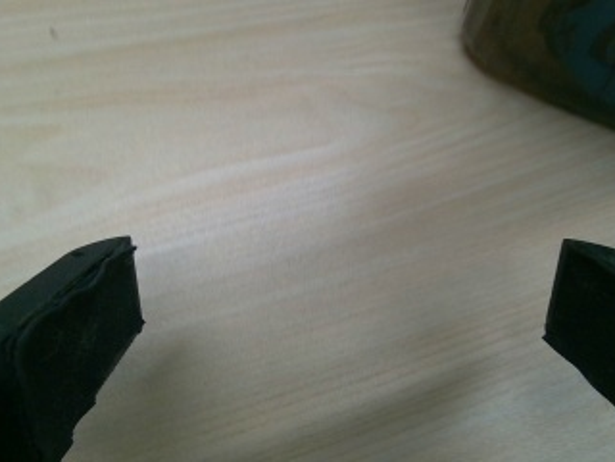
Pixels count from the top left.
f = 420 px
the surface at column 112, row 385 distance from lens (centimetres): 10.0
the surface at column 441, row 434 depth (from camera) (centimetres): 10.2
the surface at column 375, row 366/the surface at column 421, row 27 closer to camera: surface at column 375, row 366
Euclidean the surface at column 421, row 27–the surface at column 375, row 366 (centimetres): 13.5
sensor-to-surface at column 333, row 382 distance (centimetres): 10.5
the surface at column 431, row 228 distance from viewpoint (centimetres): 12.7
